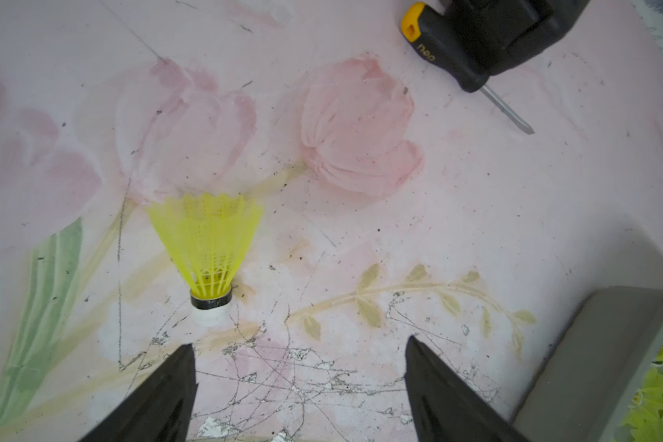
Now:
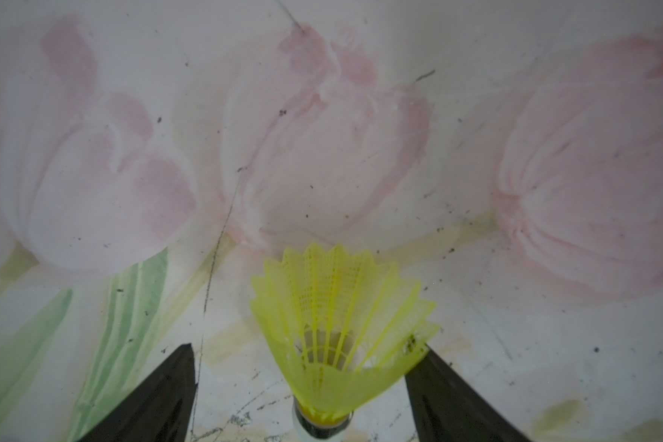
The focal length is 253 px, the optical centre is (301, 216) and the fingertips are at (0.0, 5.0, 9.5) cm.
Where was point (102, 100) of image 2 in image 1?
[11, 114]
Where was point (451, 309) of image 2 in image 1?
[292, 222]
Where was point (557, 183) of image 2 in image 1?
[334, 137]
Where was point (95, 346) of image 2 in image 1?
[20, 311]
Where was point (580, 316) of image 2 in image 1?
[365, 212]
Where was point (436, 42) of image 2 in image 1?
[249, 65]
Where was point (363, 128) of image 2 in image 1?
[215, 117]
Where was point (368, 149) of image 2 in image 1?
[220, 129]
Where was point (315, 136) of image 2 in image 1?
[184, 125]
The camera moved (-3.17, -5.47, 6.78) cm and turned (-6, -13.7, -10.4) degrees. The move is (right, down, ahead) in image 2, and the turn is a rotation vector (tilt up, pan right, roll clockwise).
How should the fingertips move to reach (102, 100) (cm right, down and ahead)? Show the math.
Match in image 1: (11, 114)
Lens distortion: small, but non-square pixels can throw off triangulation
Depth by eye ≈ 11.6 cm
Right of the camera ≈ -9.2 cm
Down from the camera ≈ -5.0 cm
From the fingertips = (right, down, depth) − fingertips = (-9.2, -5.0, 11.6) − (0.0, 5.0, 9.5) = (-9.2, -10.0, 2.1) cm
Is that point where the fingertips would close? no
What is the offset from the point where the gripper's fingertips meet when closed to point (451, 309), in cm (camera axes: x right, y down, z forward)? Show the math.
Match in image 1: (292, 222)
Lens distortion: small
With the camera's turn undone = (292, 222) rotated by (6, 13.7, 10.4) degrees = (354, 199)
Shift in y = 199 − 309 = -110 px
Pixels from centre = 199 − 216 = -17 px
Depth = (focal length × move down − pixels from centre × move ahead) ÷ shift = (253 × (-5.47) − (-17) × 6.78) ÷ (-110) = (-1383.91 − (-115.26)) ÷ (-110) = -1268.65 ÷ (-110) = 11.5 cm
Right of the camera ≈ 6.9 cm
Down from the camera ≈ 4.0 cm
From the fingertips = (right, down, depth) − fingertips = (6.9, 4.0, 11.5) − (0.0, 5.0, 9.5) = (6.9, -1.0, 2.0) cm
Is that point where the fingertips would close? no
